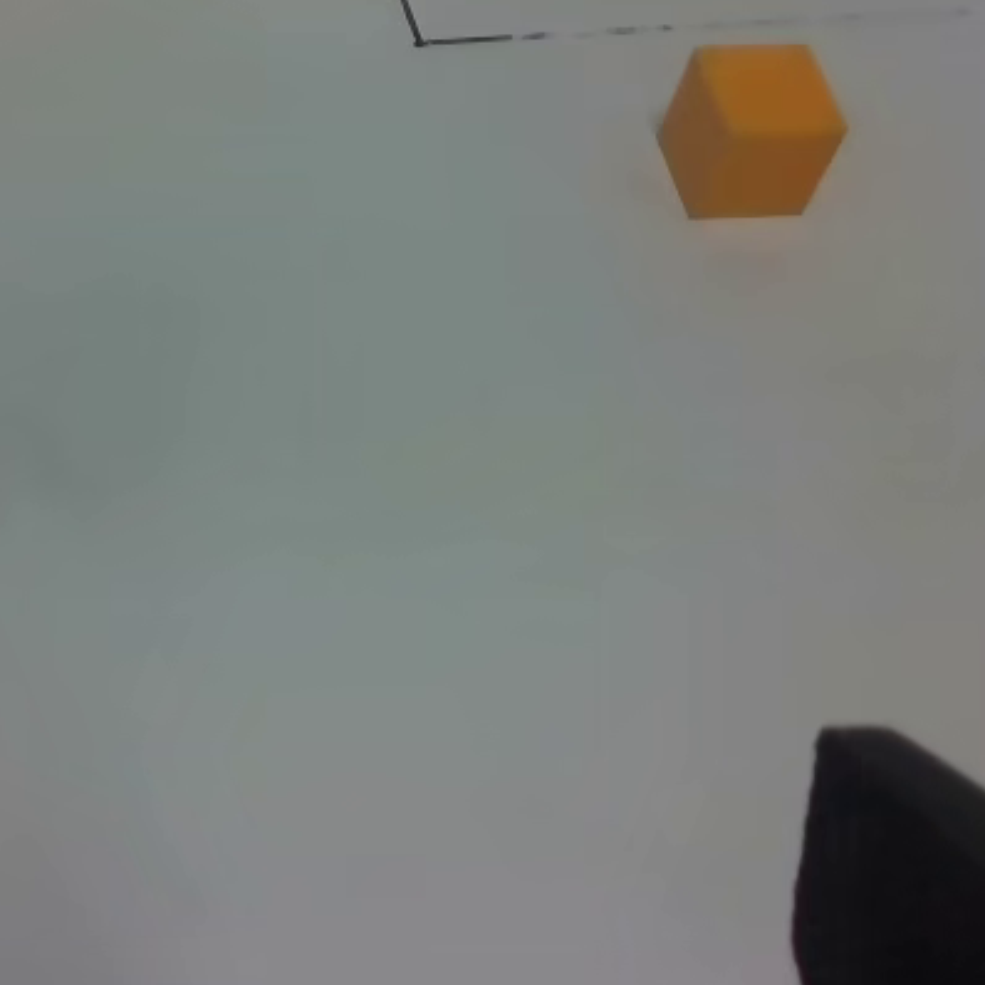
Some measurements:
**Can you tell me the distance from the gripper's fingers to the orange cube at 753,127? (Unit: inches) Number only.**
15

